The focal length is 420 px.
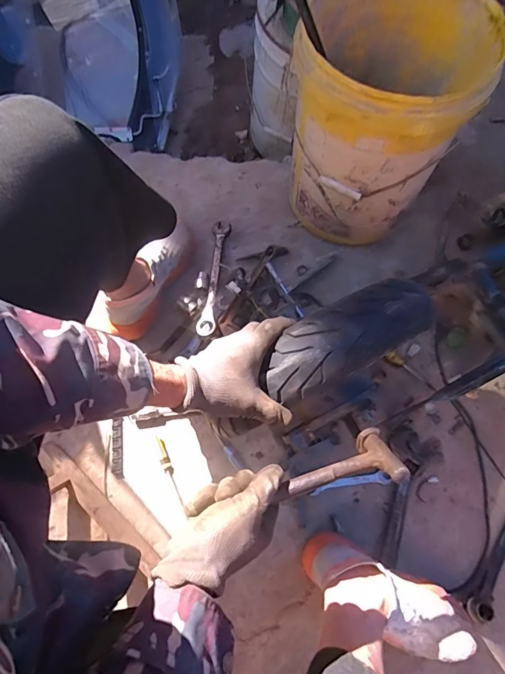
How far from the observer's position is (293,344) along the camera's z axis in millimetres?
475

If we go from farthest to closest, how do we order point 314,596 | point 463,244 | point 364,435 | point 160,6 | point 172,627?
point 160,6 → point 463,244 → point 314,596 → point 364,435 → point 172,627

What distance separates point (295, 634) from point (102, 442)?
1.531 ft

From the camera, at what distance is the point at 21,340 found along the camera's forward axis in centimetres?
33.4

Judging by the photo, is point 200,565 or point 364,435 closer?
point 200,565

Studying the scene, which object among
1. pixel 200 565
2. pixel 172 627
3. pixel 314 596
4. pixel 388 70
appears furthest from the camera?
pixel 388 70

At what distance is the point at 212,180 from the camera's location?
95.5 centimetres

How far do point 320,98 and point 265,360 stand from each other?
41.5cm

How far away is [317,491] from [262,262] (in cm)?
45.9

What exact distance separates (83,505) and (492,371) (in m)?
0.718

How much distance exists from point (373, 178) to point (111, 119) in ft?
2.670

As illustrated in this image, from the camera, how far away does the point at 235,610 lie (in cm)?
67.5

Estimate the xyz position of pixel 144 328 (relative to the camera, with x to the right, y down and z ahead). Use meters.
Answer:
(-0.210, -0.015, 0.812)

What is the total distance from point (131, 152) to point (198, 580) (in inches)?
37.12

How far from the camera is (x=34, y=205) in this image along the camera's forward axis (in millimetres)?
371

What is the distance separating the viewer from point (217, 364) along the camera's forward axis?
1.486 ft

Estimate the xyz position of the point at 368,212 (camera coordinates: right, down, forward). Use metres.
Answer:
(0.214, -0.228, 0.787)

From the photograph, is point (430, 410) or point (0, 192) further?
point (430, 410)

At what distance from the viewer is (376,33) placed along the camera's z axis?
2.472ft

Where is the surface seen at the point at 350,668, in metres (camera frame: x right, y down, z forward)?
(0.108, 0.365, 0.453)

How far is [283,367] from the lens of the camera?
1.552ft

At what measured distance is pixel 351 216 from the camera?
2.630 ft

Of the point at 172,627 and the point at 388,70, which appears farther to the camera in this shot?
the point at 388,70
